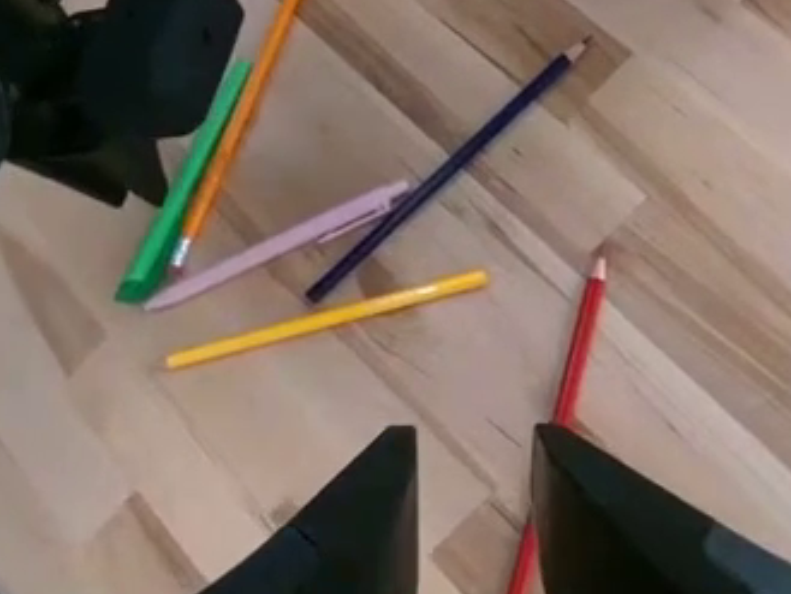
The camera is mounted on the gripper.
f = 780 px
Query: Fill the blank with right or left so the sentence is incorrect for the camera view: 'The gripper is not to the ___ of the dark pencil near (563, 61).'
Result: Left.
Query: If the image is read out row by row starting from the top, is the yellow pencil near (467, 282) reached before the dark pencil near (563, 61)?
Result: No.
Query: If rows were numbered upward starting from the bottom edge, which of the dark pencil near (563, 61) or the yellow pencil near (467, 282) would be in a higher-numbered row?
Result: The dark pencil.
